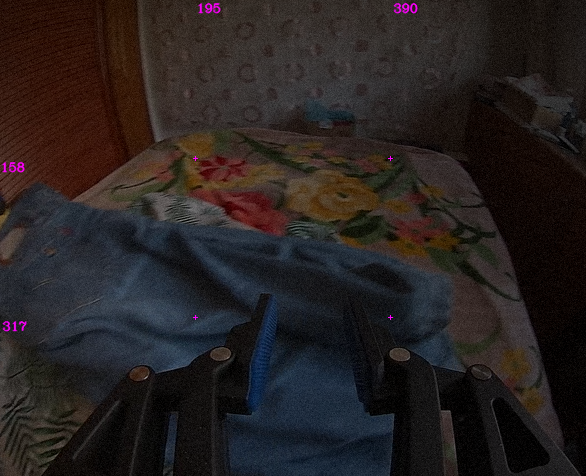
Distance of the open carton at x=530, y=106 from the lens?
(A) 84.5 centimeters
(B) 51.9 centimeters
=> A
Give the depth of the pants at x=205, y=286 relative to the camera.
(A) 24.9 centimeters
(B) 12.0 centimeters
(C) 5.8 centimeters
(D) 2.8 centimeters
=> A
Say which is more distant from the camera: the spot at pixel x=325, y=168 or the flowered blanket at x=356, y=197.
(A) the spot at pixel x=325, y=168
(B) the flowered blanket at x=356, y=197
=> A
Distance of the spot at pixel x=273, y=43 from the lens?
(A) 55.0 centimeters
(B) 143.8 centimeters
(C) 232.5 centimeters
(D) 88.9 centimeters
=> B
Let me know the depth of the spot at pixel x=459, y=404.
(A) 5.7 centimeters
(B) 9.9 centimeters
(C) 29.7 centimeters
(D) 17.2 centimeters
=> A
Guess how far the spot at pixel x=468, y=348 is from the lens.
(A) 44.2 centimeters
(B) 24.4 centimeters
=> A
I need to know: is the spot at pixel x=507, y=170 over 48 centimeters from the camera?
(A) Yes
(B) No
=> A
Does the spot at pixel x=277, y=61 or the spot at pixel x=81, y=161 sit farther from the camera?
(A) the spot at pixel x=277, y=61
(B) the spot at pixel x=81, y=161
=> A
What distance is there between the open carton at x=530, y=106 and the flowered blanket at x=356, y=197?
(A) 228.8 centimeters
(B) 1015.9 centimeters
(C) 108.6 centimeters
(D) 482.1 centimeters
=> C
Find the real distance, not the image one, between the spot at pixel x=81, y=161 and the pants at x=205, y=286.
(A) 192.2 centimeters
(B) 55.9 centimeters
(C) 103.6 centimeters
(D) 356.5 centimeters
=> C
